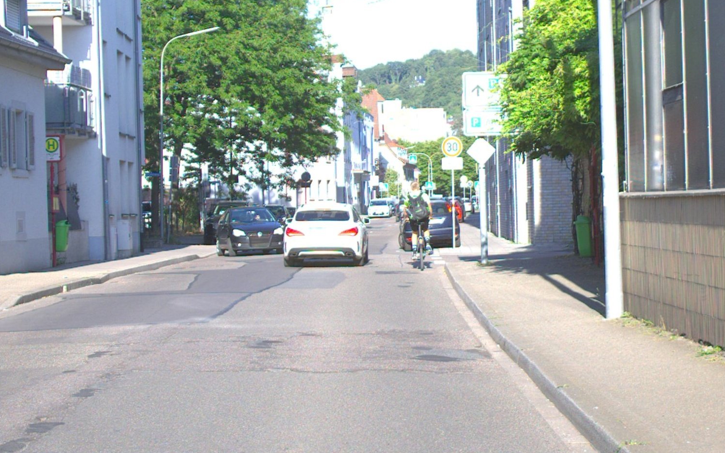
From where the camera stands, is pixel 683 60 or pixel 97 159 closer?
pixel 683 60

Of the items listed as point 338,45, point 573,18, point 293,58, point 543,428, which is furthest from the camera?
point 338,45

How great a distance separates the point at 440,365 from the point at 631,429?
5.36 m

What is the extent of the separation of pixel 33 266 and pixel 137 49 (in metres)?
14.5

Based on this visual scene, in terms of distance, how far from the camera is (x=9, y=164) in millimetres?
33856

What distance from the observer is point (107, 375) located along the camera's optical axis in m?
15.0

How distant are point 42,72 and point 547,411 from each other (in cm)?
2561

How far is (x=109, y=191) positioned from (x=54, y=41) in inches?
251

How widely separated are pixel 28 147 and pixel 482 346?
19124 mm

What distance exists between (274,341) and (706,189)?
5400mm

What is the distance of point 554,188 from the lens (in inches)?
1815

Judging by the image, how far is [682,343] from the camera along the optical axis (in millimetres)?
15236

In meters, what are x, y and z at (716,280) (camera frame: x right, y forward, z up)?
(3.06, 14.36, -0.46)

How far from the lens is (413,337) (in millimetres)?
18773

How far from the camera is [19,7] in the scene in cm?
3457

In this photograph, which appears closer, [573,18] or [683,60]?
[683,60]

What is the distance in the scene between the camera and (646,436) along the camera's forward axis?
1004 centimetres

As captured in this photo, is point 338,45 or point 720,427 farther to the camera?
point 338,45

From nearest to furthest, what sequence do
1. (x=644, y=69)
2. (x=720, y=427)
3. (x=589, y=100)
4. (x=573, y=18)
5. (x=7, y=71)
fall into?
(x=720, y=427)
(x=644, y=69)
(x=589, y=100)
(x=573, y=18)
(x=7, y=71)

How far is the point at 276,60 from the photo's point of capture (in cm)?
7210

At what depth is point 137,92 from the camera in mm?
48633

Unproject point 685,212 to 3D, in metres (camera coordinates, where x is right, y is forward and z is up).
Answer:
(3.04, 15.63, 0.13)

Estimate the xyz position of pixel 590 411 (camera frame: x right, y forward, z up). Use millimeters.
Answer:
(1571, 11461, -1268)
